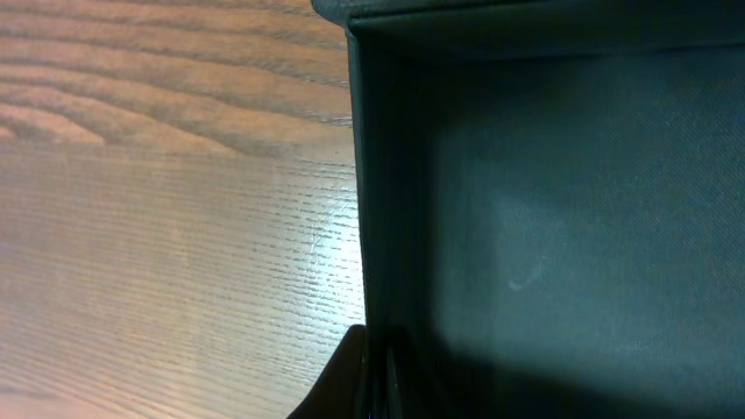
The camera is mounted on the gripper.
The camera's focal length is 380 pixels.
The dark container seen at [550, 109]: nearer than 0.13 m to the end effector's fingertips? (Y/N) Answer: Y
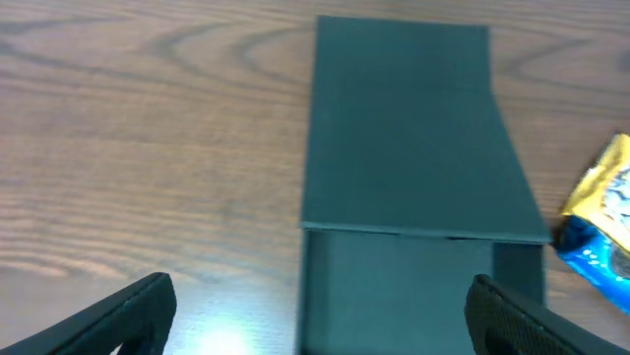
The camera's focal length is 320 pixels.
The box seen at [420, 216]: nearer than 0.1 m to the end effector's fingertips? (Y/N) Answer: N
